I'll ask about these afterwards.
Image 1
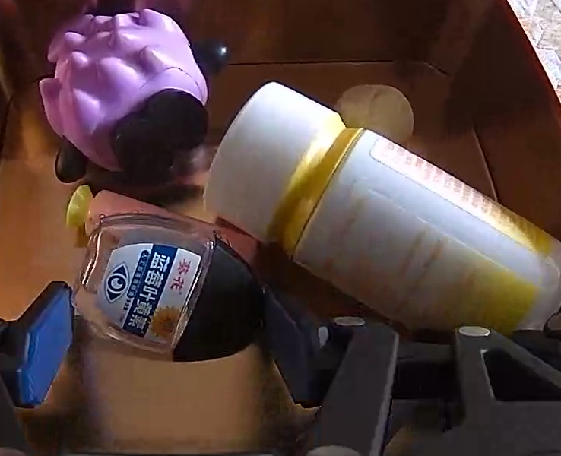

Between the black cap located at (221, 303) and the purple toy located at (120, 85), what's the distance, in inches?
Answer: 2.7 inches.
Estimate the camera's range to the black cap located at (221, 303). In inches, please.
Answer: 6.0 inches.
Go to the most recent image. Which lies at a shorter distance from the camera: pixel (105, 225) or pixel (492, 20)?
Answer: Pixel (105, 225).
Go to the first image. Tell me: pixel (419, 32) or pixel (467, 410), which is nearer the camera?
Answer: Pixel (467, 410).
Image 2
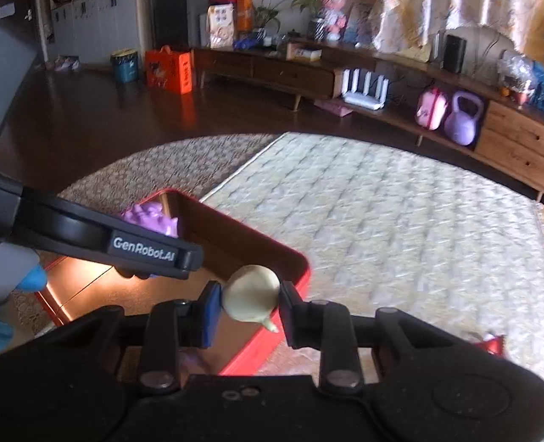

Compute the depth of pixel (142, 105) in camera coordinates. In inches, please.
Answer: 78.7 inches.
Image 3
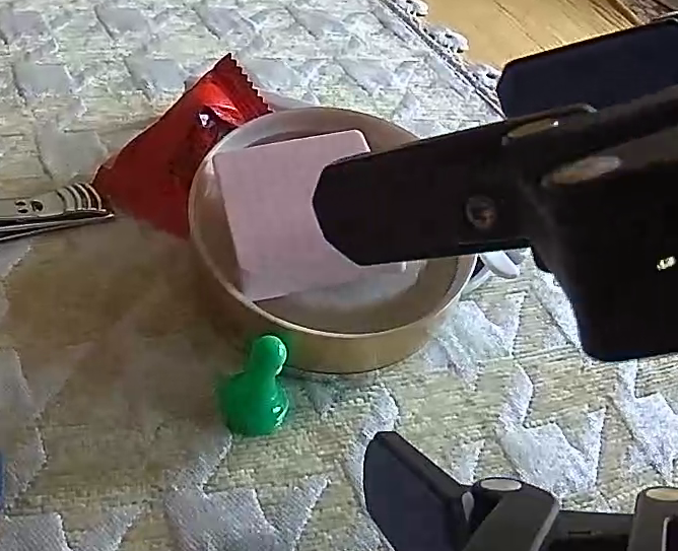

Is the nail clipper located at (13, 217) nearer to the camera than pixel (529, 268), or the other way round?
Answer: The nail clipper located at (13, 217).
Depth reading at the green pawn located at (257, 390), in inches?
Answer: 6.7 inches.
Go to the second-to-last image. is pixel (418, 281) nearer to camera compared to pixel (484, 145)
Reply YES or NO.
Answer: YES.
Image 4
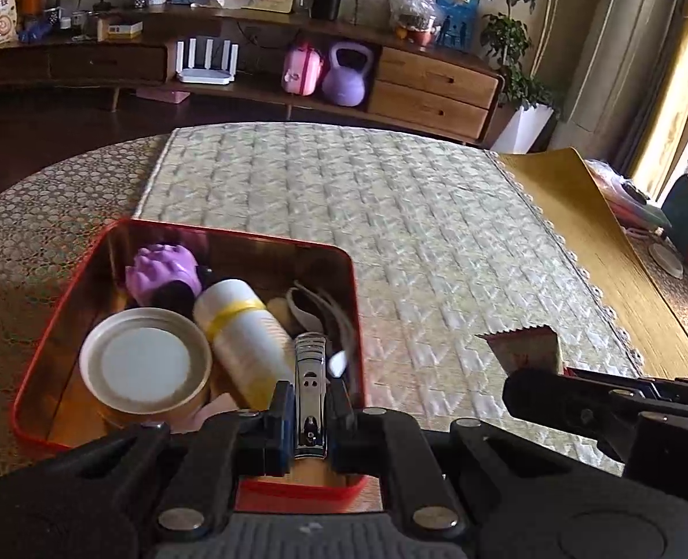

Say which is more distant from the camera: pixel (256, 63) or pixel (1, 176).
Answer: Pixel (256, 63).
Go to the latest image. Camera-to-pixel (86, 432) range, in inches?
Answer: 8.5 inches.
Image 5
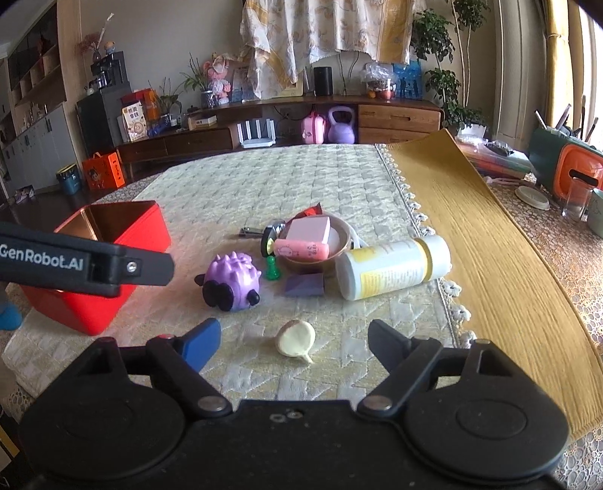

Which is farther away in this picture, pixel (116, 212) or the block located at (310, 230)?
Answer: Pixel (116, 212).
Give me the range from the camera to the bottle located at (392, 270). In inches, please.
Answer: 9.0 inches.
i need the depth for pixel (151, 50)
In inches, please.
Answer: 65.0 inches.
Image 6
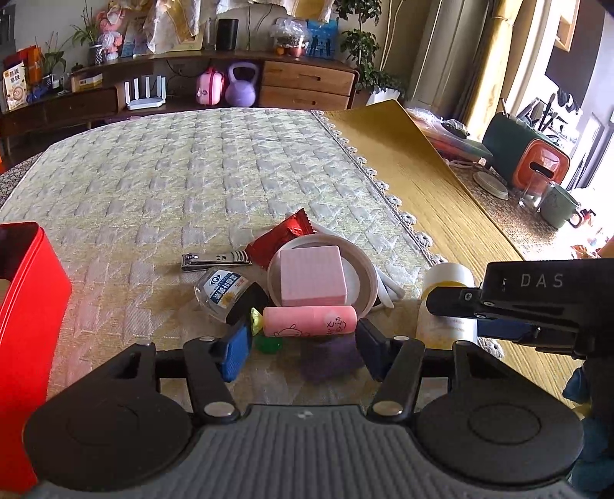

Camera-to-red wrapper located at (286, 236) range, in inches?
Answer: 8.6 inches.
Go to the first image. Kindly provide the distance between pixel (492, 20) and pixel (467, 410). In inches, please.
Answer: 6.0 inches.
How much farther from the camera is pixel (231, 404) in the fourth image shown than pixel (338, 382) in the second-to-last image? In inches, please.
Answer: 1.7 inches.
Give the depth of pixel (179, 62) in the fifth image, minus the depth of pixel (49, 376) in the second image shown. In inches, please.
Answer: 65.0 inches.
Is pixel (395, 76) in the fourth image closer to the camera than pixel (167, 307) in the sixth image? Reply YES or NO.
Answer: NO.
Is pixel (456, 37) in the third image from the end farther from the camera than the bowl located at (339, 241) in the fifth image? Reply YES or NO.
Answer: YES.
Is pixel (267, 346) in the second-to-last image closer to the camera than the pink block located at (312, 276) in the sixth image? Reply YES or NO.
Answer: NO.
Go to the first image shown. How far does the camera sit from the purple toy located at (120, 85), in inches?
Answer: 6.2 inches.
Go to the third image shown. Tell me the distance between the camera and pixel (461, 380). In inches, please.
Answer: 8.0 inches.
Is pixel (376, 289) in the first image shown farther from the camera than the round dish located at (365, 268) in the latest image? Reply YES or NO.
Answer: NO.
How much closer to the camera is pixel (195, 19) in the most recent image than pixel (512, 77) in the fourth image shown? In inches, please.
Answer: 17.7 inches.
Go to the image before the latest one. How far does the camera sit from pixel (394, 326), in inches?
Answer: 8.8 inches.
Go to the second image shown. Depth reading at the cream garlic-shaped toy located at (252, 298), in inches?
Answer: 5.0 inches.
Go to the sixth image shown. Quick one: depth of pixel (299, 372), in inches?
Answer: 6.7 inches.
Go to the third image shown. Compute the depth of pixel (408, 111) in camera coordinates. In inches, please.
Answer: 11.5 inches.
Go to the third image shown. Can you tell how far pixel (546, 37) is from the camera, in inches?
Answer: 15.0 inches.
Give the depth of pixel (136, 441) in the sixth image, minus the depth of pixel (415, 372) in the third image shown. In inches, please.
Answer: -6.2 inches.
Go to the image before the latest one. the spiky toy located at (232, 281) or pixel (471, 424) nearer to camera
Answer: Pixel (471, 424).
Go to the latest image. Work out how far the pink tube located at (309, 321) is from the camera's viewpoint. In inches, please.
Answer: 5.8 inches.
